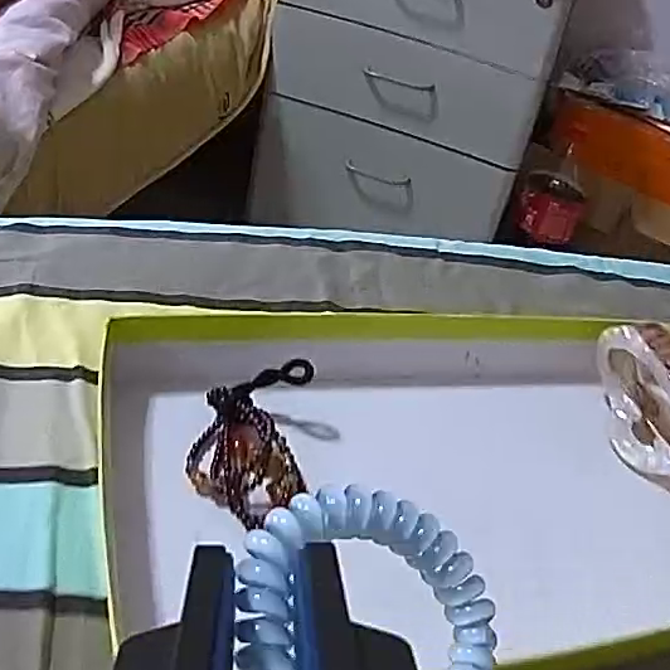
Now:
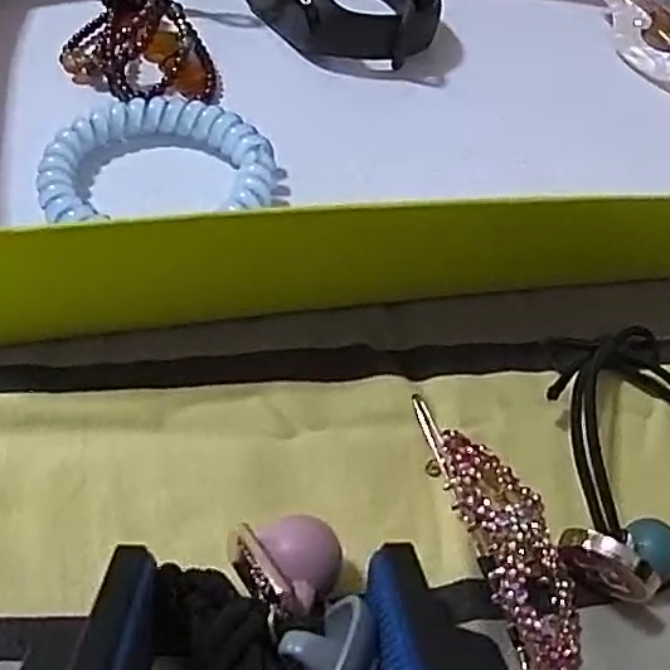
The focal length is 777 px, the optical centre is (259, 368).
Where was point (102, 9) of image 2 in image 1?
[214, 417]
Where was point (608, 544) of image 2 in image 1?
out of view
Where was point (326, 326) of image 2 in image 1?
out of view
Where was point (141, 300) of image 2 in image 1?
out of view
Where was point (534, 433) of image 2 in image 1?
out of view
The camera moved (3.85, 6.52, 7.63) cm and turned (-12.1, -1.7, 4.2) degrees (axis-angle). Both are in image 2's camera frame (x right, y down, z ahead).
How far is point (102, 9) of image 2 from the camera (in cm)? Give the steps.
In image 1: (214, 417)
Lens distortion: too large to triangulate
Depth ~ 22.1 cm
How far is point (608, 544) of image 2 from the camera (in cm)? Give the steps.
In image 1: out of view, so can't triangulate
Depth ~ 12.3 cm
